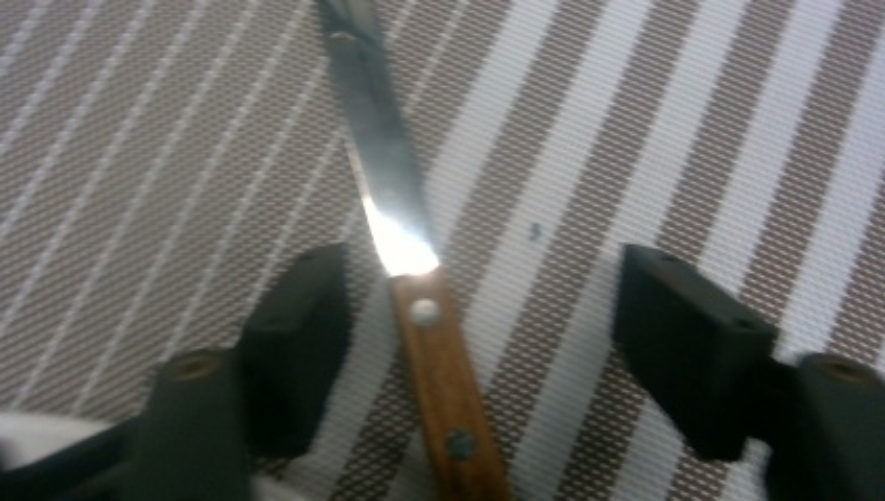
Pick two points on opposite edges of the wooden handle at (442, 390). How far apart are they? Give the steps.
True size ≈ 1.1 cm
Edge pixels: (416, 398), (474, 381)
Size in the image = √((474 - 416)² + (398 - 381)²) = 60 px
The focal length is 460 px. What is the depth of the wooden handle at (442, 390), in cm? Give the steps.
Distance from the camera = focal length × true size / size in the image = 460 × 1.1 / 60 = 8.4 cm
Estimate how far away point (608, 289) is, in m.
0.108
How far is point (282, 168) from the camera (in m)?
0.113
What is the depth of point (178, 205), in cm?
11.2
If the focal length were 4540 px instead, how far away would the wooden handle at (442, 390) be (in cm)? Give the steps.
Distance from the camera = focal length × true size / size in the image = 4540 × 1.1 / 60 = 83.2 cm
